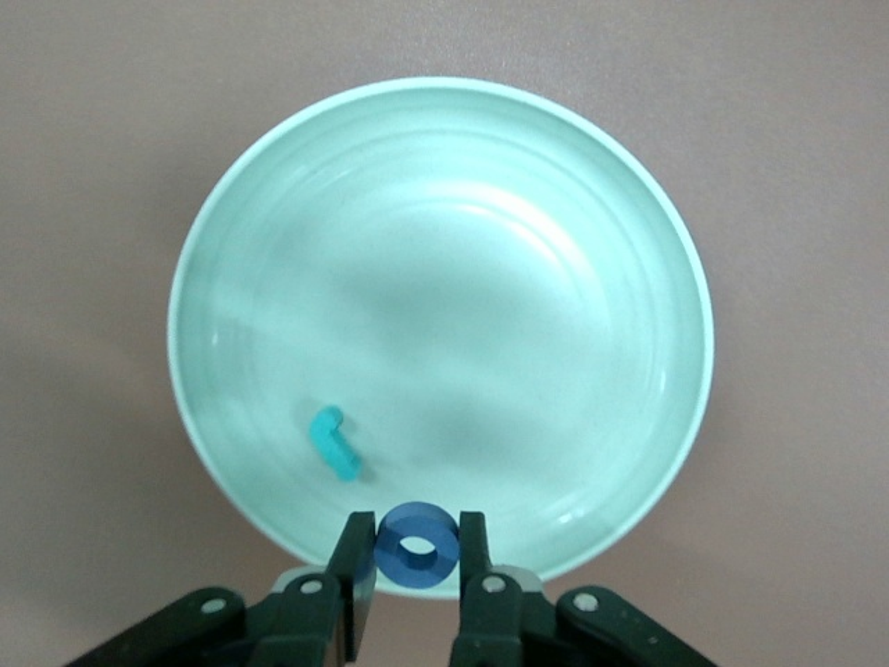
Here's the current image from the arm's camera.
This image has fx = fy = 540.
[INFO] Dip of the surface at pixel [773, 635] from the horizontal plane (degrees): 0
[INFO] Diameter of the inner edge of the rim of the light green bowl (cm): 19.0
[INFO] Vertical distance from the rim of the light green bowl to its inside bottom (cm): 2.0
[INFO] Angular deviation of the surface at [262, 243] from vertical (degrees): 65
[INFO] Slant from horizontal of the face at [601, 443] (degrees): 22
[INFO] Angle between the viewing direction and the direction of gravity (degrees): 16
